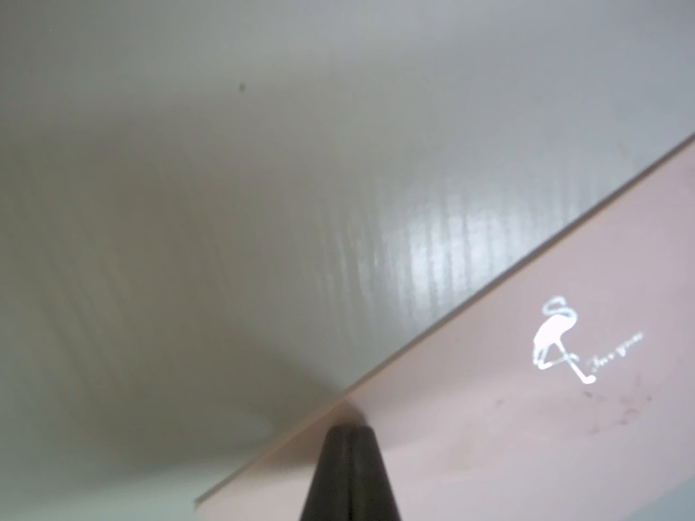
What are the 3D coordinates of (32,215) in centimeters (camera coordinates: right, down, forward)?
(-6.1, -0.8, 7.0)

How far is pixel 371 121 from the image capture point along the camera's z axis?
0.070 m

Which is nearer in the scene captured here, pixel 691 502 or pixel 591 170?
pixel 591 170

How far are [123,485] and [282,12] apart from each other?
0.115 metres

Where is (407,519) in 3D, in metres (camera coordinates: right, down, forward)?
(0.019, 0.078, 0.121)

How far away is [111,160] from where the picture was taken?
6.8cm

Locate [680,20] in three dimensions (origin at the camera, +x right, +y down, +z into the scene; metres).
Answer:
(0.067, -0.045, 0.069)

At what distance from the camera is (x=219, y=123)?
0.222 feet

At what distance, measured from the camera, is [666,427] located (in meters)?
0.120

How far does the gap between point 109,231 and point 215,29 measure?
0.042 m

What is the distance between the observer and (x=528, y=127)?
0.074m

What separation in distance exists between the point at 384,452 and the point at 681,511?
13.0cm

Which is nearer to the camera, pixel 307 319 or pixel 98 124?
pixel 98 124

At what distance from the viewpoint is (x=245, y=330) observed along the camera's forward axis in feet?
0.283

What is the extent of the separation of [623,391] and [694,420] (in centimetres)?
3.5

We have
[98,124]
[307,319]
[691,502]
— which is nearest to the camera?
[98,124]

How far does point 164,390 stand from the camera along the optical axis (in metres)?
0.090

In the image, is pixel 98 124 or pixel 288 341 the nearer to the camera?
pixel 98 124

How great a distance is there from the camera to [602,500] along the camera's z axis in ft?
0.430

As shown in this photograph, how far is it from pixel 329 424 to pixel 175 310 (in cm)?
4.8

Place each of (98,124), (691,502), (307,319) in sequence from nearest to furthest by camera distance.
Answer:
(98,124), (307,319), (691,502)

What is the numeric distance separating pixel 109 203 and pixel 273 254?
0.109 feet

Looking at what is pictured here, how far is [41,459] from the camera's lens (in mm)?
93
